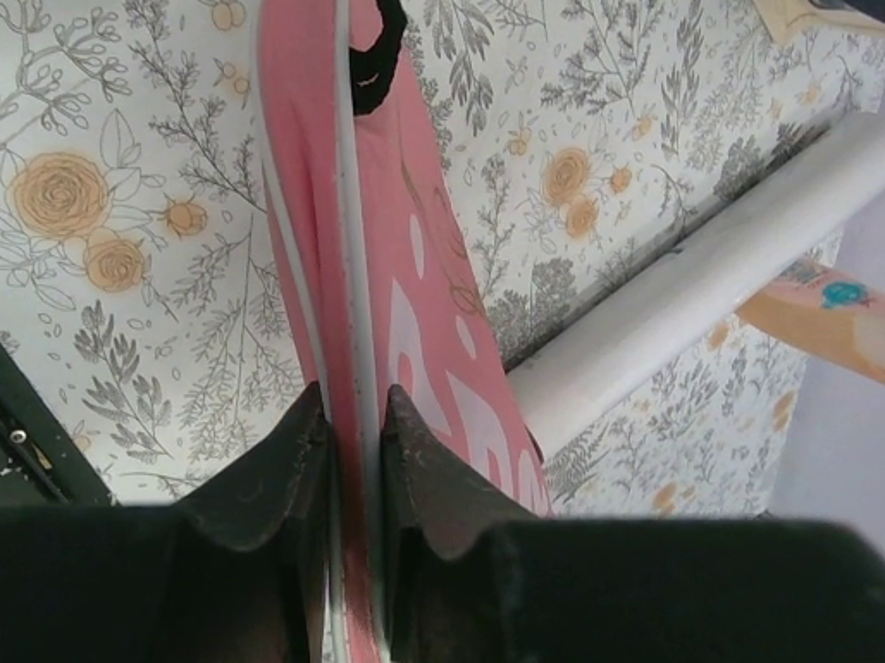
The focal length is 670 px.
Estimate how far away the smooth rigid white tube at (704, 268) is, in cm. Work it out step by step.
Real size: about 6.1 cm
Edge pixels: (684, 242), (735, 307)
Apparent size = sqrt((735 - 684)^2 + (307 - 242)^2) = 83 px
Depth = focal length * real size / apparent size = 670 * 6.1 / 83 = 49.2 cm
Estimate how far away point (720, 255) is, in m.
0.495
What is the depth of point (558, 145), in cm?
42.0
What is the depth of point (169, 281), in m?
0.332
